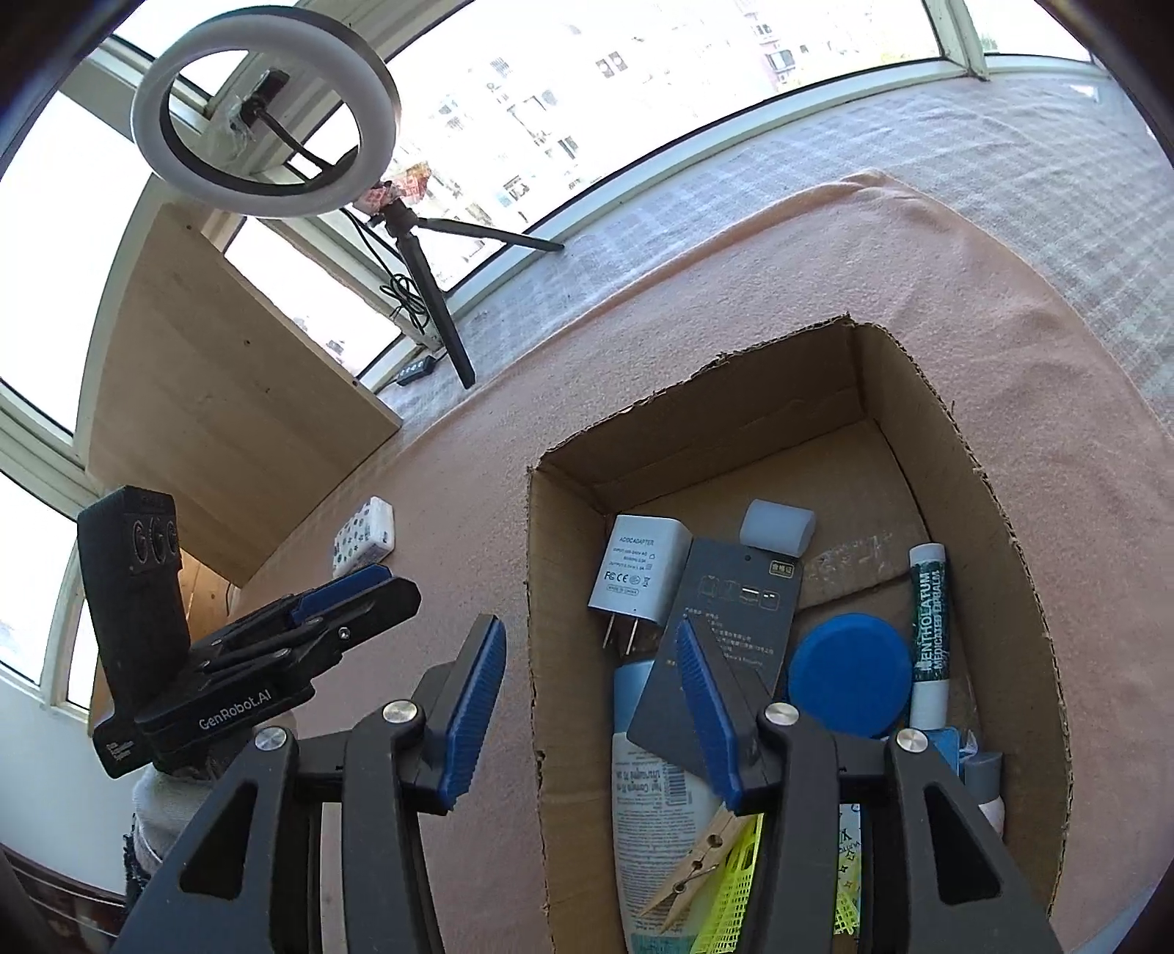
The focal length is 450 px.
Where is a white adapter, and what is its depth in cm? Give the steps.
Pixel: (639, 566)
Edges: (599, 569), (674, 593)
Apparent span = sqrt((674 - 599)^2 + (593 - 569)^2) = 79 px
True span: about 3.6 cm
Depth = focal length * true span / apparent span = 450 * 3.6 / 79 = 20.5 cm
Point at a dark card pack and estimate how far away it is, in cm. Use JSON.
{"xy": [734, 610], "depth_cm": 17.5}
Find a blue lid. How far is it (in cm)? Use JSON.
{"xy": [848, 672], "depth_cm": 13.8}
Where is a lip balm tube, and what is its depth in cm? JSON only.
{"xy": [929, 624], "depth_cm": 12.8}
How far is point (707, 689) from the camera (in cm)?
8.6
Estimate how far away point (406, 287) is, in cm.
43.2
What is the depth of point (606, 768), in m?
0.172
